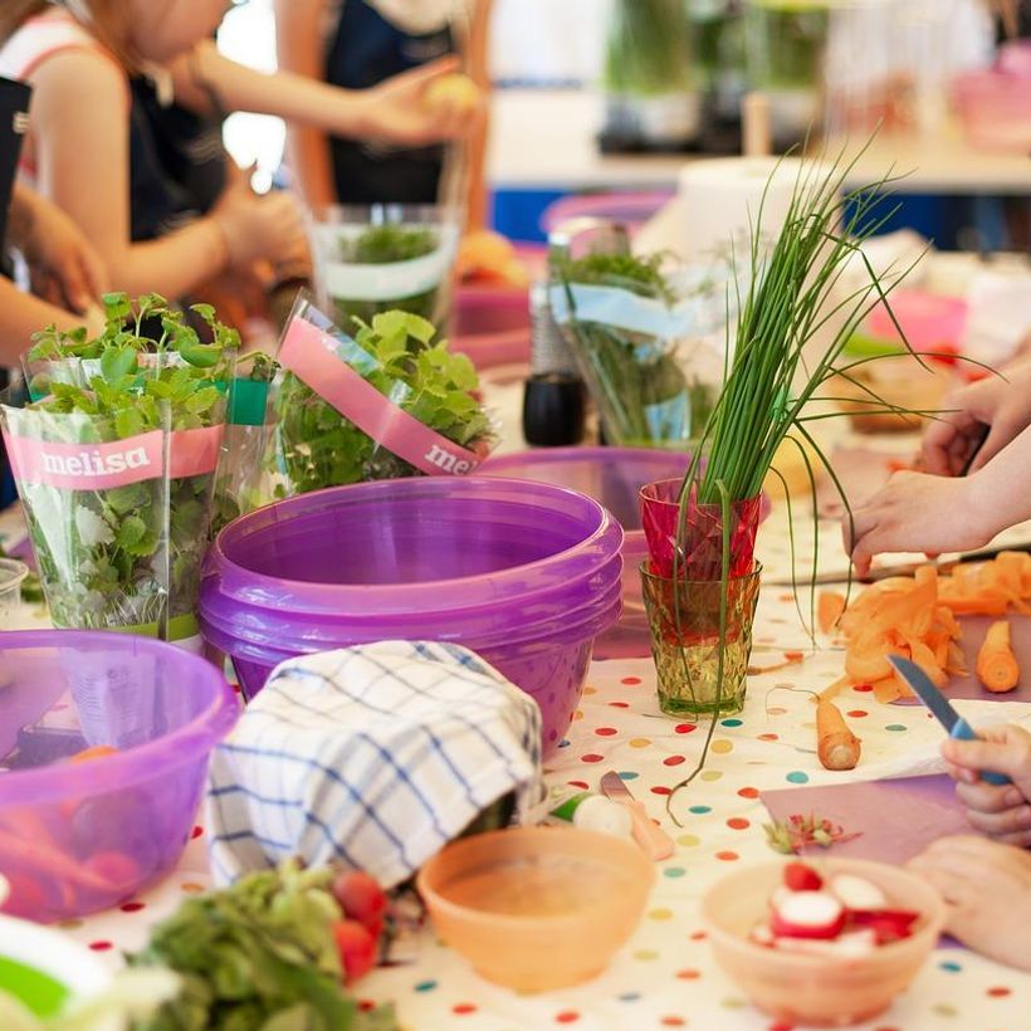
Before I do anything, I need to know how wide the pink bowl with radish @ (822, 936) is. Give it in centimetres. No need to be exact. 12 centimetres.
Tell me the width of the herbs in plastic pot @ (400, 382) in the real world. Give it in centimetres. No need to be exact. 15 centimetres.
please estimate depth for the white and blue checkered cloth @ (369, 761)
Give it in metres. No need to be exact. 1.30 metres.
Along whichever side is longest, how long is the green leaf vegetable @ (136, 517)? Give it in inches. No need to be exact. 8 inches.
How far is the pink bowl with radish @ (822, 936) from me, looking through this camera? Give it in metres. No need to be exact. 1.25 metres.
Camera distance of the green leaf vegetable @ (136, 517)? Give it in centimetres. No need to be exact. 146 centimetres.
